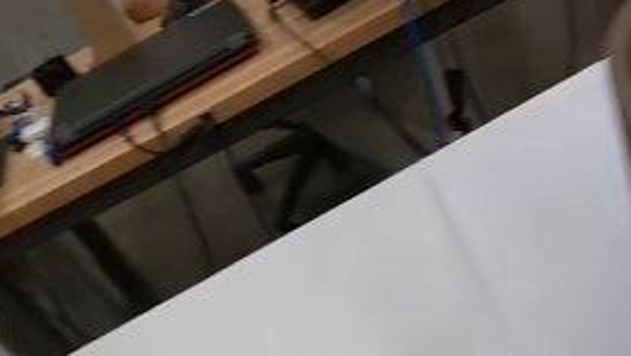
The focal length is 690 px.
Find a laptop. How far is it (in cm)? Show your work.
Position in the image: (147, 67)
Opposite edges: (48, 133), (246, 21)
Size in pixels = sqrt((246 - 48)**2 + (133 - 21)**2) = 227 px
Physical size ~ 33.3 cm
Distance = focal length * physical size / size in pixels = 690 * 33.3 / 227 = 101.2 cm
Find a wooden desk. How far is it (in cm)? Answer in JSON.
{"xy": [212, 97], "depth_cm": 95.6}
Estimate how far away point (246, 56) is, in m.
0.985
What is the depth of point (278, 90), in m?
0.948
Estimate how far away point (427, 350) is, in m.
0.415
